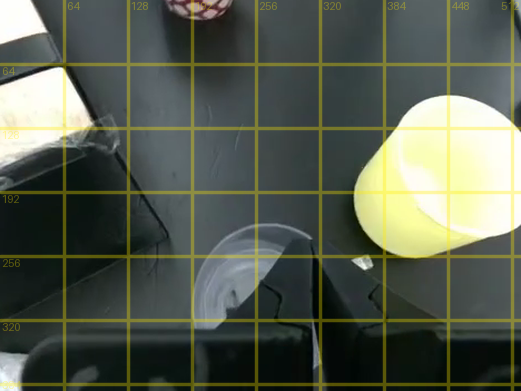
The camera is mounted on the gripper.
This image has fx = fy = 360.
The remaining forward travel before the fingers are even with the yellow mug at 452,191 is 14.5 centimeters.
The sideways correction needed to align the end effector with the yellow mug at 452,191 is 11.5 centimeters to the right.
